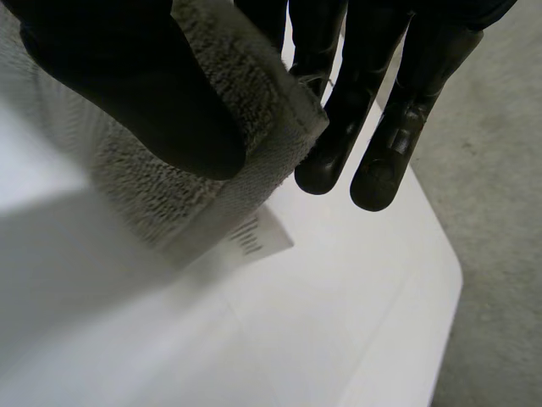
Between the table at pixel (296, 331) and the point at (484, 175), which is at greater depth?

the point at (484, 175)

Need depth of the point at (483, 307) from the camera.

about 68.2 centimeters

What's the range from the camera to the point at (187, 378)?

about 21.6 centimeters

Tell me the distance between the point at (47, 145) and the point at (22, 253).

about 6.8 centimeters

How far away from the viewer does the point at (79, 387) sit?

about 17.7 centimeters

